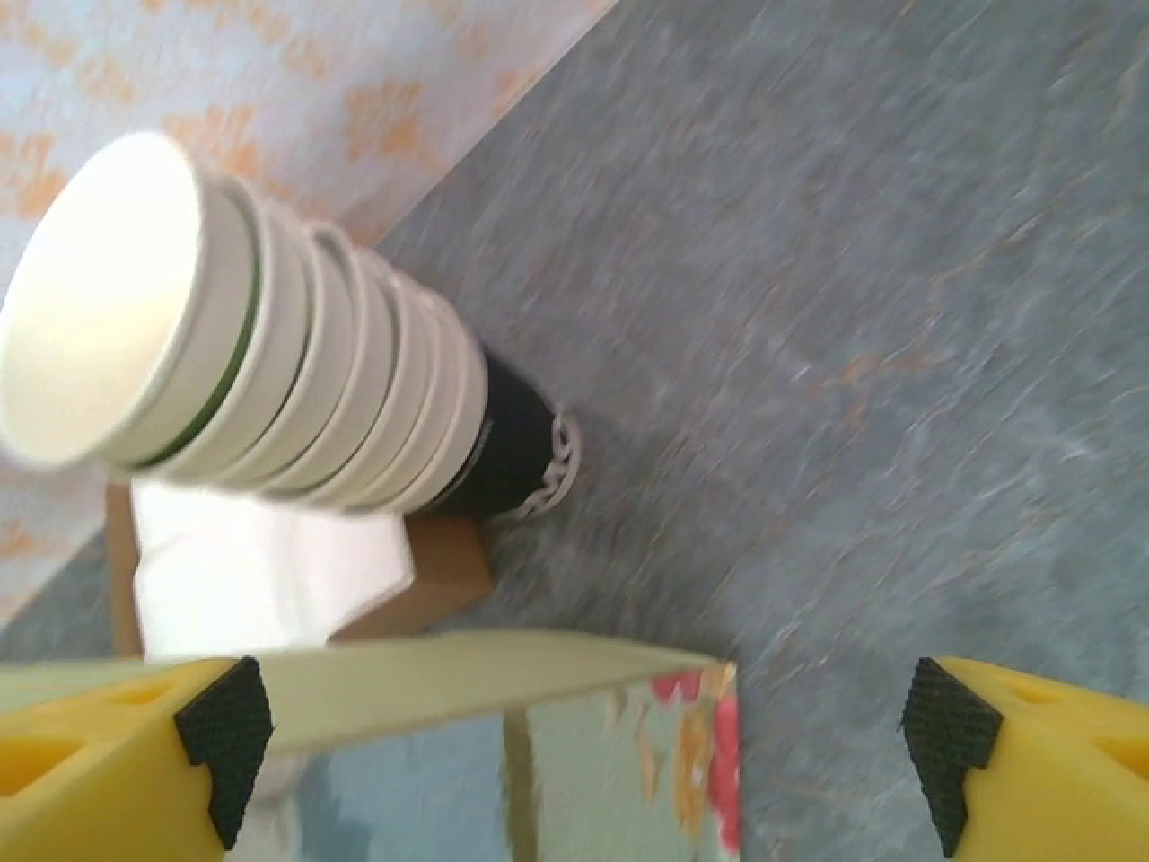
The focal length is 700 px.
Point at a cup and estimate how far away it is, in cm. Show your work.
Location: (130, 309)
Edge pixels: (127, 137), (127, 462)
Apparent span = 462 − 137 = 325 px
Physical span ≈ 8.6 cm
Distance = focal length × physical span / apparent span = 700 × 8.6 / 325 = 18.5 cm
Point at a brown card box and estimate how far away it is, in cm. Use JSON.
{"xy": [453, 573], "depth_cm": 32.2}
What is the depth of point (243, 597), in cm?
36.5
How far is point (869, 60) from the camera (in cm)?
31.8
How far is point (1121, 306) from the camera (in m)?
0.25
